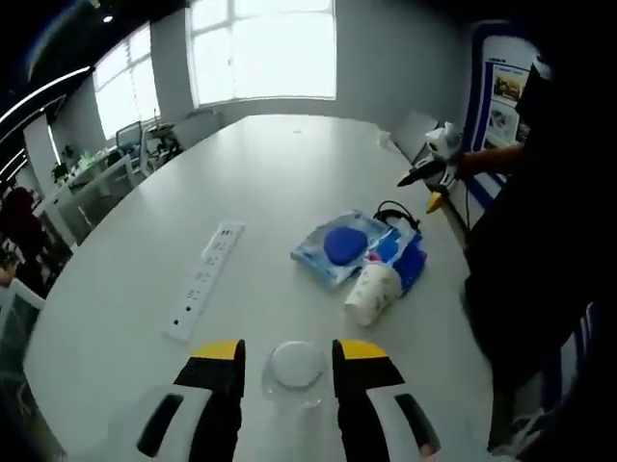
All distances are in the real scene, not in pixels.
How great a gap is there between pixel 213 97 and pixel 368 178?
2.741 meters

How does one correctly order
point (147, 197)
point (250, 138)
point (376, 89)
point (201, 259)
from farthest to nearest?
1. point (376, 89)
2. point (250, 138)
3. point (147, 197)
4. point (201, 259)

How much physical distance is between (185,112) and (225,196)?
278.6 cm

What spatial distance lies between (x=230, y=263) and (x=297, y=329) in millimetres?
195

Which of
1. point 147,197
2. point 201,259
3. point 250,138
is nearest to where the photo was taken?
point 201,259

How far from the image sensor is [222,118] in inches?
88.39

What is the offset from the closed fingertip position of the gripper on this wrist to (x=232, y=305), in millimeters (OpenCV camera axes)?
(-116, 58, 214)

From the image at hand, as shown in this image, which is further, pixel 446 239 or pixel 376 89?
pixel 376 89

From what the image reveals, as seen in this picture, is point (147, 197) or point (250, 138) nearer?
point (147, 197)

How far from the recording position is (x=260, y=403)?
0.223 m

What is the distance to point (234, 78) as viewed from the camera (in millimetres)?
1871

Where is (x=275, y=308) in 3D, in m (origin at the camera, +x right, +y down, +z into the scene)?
(-0.042, 0.109, 0.334)

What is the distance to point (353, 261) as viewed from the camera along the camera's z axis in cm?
38.1

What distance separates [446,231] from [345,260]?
318 mm

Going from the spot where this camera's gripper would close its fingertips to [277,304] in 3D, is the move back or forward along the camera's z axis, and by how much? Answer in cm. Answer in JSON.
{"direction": "forward", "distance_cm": 21.5}

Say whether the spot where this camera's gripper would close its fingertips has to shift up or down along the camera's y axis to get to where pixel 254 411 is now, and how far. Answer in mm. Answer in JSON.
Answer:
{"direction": "down", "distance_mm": 187}

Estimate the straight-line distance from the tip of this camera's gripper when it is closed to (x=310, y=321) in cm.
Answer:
20.6

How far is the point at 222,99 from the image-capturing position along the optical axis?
2118mm

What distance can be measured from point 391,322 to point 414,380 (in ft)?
0.362

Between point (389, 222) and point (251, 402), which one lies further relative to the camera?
point (389, 222)

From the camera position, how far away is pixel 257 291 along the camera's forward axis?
1.175ft

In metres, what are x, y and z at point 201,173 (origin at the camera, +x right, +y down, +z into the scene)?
(-0.399, -0.285, 0.723)

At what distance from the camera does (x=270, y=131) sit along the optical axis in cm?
106.8

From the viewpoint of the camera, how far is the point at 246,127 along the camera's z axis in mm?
1211

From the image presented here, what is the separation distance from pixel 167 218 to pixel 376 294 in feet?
1.967

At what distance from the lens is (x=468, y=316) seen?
282mm

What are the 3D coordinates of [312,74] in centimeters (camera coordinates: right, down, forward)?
(14.4, -191.3, 171.2)
